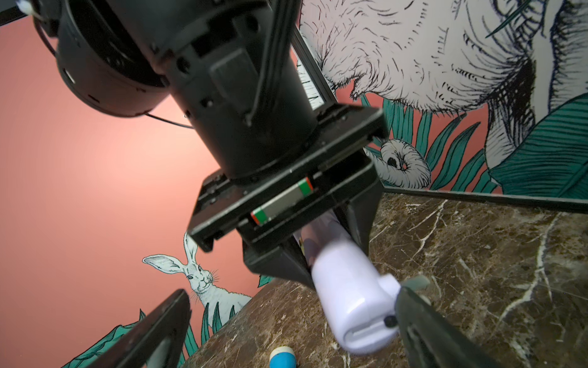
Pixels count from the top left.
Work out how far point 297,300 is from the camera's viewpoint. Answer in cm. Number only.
52.8
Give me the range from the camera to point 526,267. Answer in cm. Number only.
30.5
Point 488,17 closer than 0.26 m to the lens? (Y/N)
N
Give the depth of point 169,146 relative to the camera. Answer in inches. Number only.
24.2
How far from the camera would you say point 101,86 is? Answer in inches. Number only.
4.3
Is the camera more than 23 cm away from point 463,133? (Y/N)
Y
